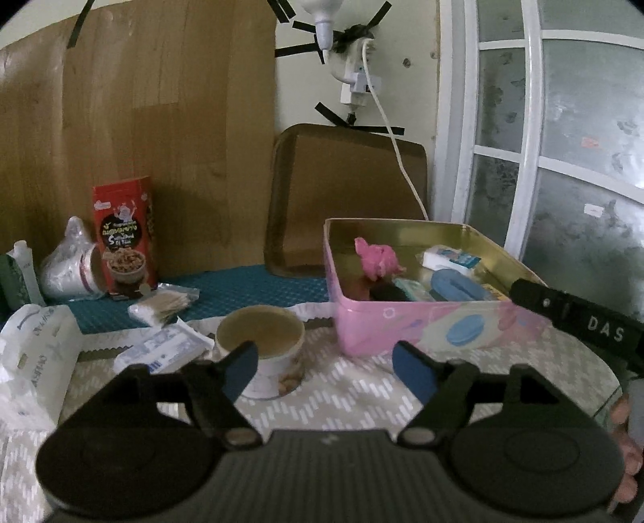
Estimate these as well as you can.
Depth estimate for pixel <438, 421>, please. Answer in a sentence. The camera sees pixel <438, 421> at a depth of 2.5 inches.
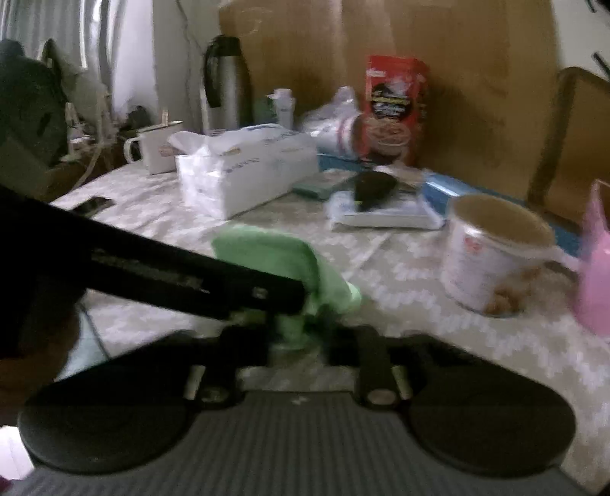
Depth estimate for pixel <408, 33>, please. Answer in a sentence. The camera sees pixel <408, 33> at a depth of 14.6 inches.
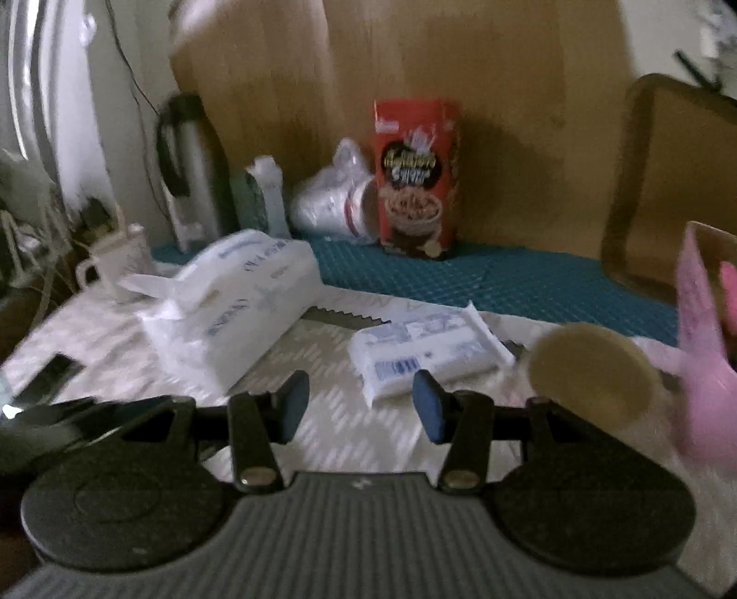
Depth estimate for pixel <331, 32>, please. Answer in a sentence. The camera sees pixel <331, 32> at a depth of 15.3 inches.
